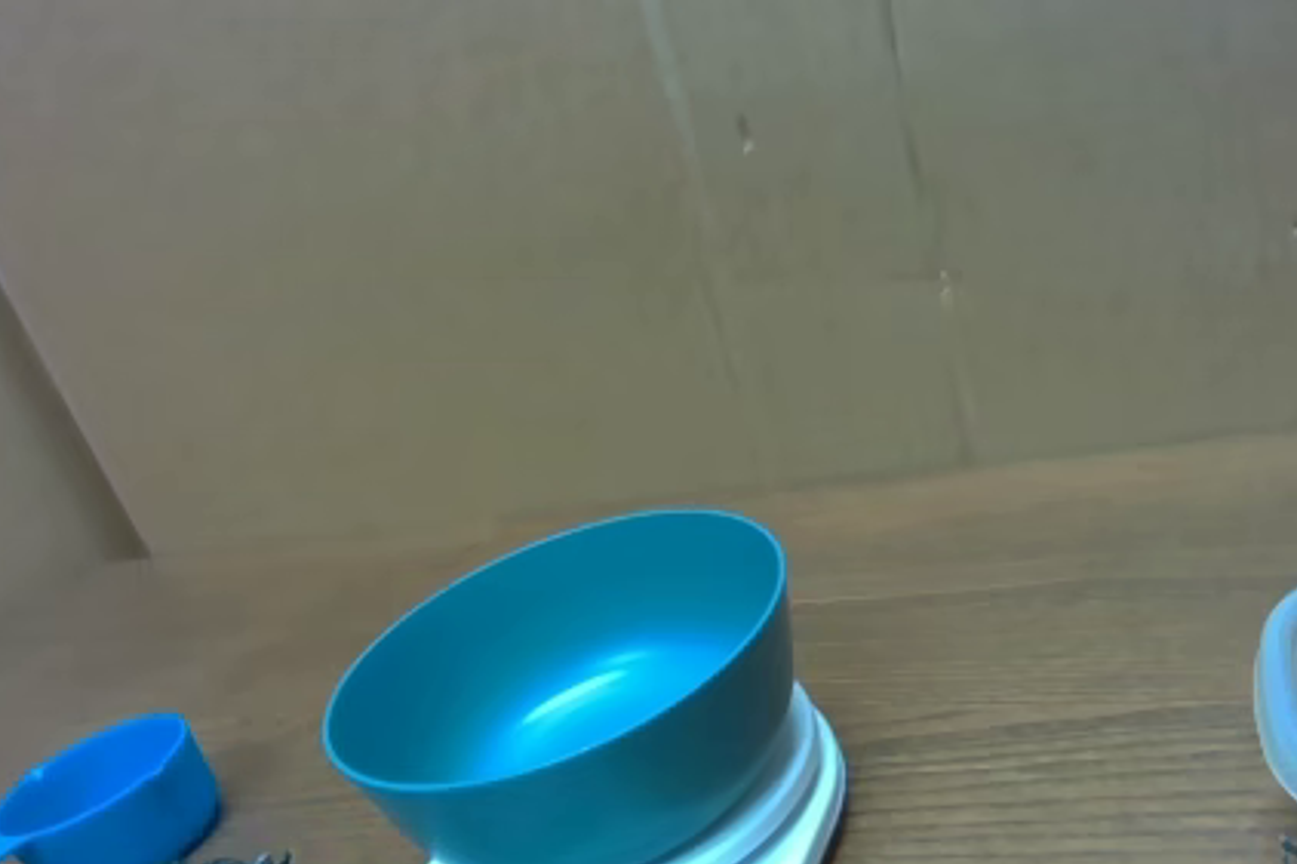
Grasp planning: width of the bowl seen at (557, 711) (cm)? approximately 13.5cm
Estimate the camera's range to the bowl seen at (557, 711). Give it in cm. approximately 41.8cm
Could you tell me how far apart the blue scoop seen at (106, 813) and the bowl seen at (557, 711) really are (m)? approximately 0.215m
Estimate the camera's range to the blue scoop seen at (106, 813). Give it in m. approximately 0.441m
